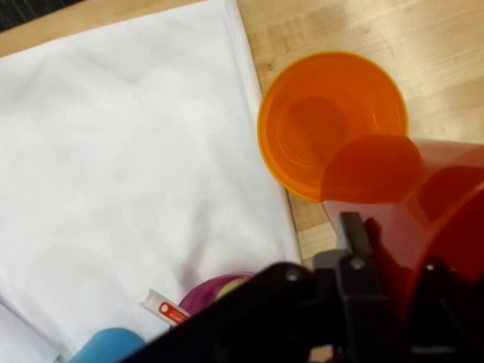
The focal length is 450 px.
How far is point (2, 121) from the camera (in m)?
0.397
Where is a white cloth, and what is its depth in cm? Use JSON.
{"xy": [81, 161], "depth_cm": 40.5}
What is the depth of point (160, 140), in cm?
40.3
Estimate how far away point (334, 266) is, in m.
0.134
